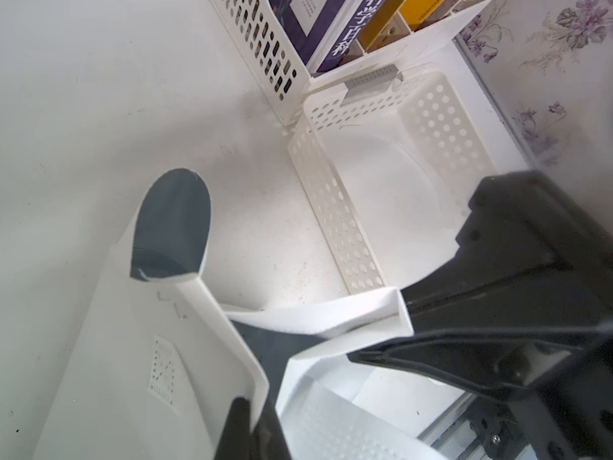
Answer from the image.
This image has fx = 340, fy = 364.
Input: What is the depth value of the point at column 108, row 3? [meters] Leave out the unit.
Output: 0.377
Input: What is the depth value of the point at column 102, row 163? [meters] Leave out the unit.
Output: 0.338
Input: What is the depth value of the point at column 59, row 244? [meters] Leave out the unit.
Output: 0.305
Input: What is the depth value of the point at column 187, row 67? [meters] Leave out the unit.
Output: 0.400
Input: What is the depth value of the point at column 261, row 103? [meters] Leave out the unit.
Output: 0.431
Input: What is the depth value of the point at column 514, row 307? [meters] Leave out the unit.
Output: 0.143
